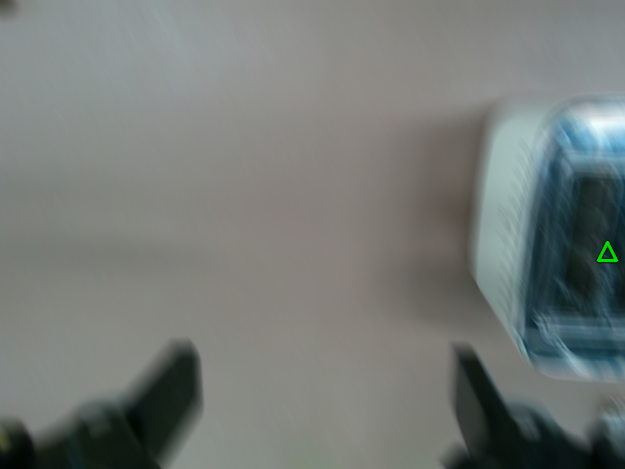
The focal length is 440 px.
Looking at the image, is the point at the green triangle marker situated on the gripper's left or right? right
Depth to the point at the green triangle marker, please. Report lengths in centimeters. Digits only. 38.1
